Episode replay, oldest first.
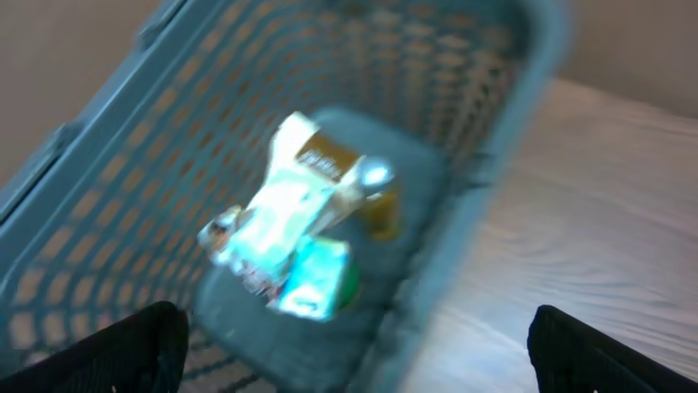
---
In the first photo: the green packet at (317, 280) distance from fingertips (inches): 9.2
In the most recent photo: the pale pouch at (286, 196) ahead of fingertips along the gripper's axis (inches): 12.4
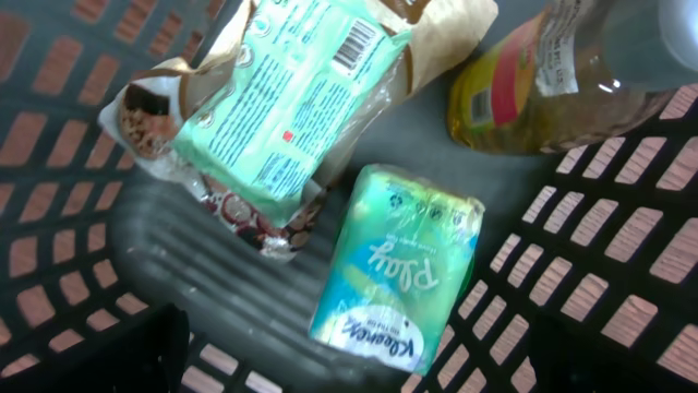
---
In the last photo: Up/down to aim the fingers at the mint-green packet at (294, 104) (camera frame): up
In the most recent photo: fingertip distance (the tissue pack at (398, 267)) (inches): 1.4
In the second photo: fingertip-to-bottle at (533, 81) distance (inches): 4.2
